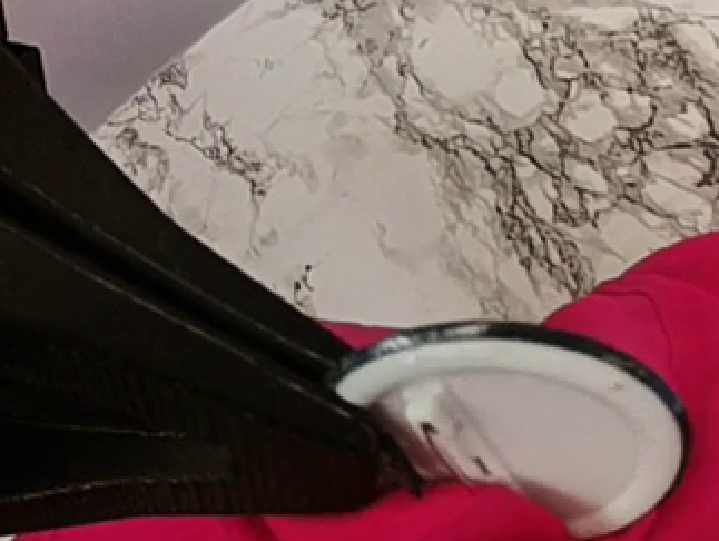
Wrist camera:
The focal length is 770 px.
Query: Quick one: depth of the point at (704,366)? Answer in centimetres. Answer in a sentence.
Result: The camera sees the point at (704,366) at a depth of 20.8 centimetres.
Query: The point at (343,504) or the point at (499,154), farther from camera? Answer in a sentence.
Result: From the camera's viewpoint, the farther of the point at (343,504) and the point at (499,154) is the point at (499,154).
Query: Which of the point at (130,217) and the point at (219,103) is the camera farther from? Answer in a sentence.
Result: Of the point at (130,217) and the point at (219,103), the more remote from the camera is the point at (219,103).
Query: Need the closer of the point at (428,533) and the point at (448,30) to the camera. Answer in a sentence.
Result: Checking the point at (428,533) against the point at (448,30), the one with less depth is the point at (428,533).
